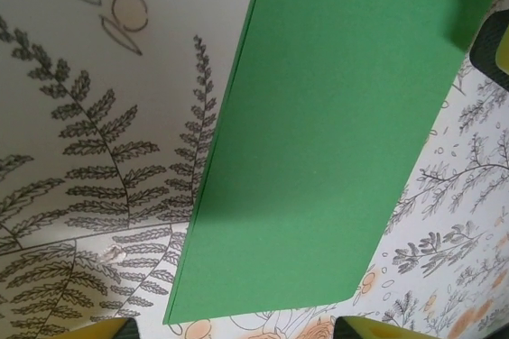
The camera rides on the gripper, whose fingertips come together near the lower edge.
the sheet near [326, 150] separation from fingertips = 7 cm
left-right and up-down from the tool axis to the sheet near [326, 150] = right 3 cm, up 4 cm
